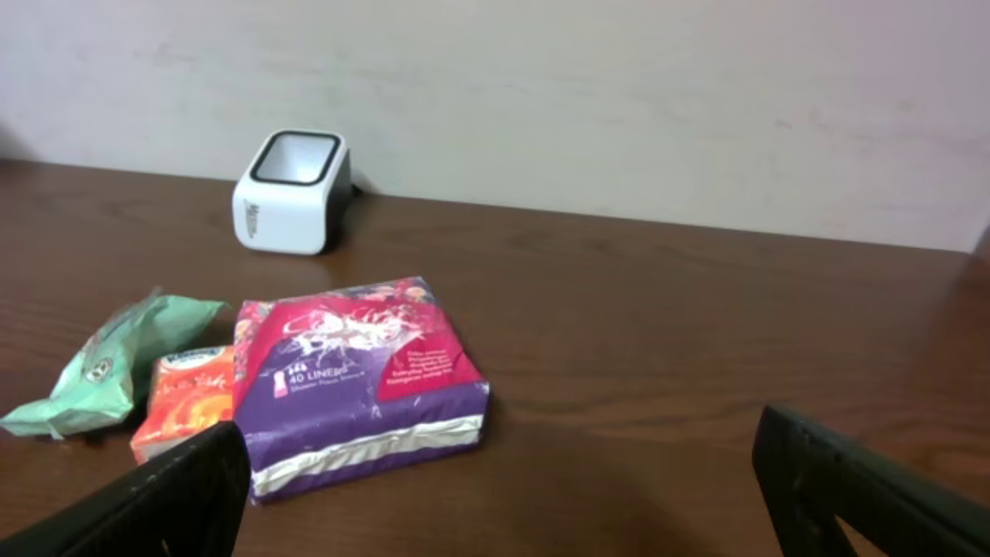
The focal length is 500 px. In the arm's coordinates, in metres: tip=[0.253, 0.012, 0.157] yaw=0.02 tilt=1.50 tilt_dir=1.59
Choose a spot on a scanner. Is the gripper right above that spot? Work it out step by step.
Scanner: pixel (291, 191)
Where the gripper would land: below the image
Error right in the image ~ -0.180 m
Error up in the image ~ 0.369 m
Image right, in the arm's axes = (cos(yaw), sin(yaw)) = (cos(0.02), sin(0.02)) = (1.000, 0.020)
Image up, in the arm's axes = (-sin(yaw), cos(yaw)) = (-0.020, 1.000)
Move = error right * image right + error up * image up = -0.180 * (1.000, 0.020) + 0.369 * (-0.020, 1.000) = (-0.187, 0.365) m
Target = tip + move = (0.253, 0.012) + (-0.187, 0.365) = (0.066, 0.377) m
Length of the move = sqrt((-0.187)**2 + 0.365**2) = 0.410 m
Lined up (within 0.02 m)? 0.410 >= 0.02, so no
